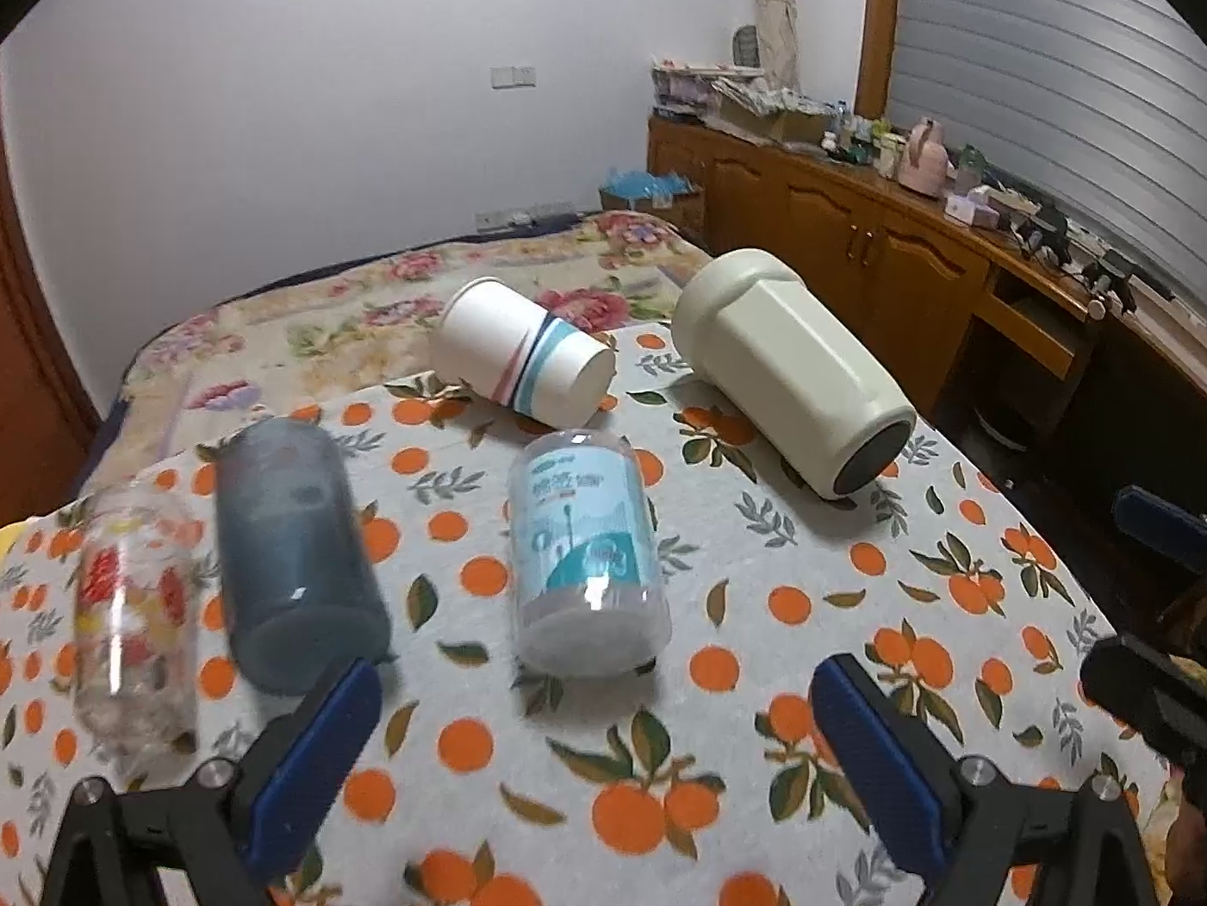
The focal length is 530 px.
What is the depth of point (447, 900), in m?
0.14
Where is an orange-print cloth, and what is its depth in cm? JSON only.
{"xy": [640, 863], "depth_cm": 15.0}
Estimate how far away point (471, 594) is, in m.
0.22
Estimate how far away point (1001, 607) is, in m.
0.22
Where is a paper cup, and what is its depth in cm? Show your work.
Pixel: (497, 341)
Edge pixels: (501, 404), (543, 309)
Apparent size = √((543 − 501)² + (404 − 309)²) = 104 px
Actual size ≈ 5.6 cm
Distance from the camera = focal length × actual size / apparent size = 530 × 5.6 / 104 = 28.5 cm
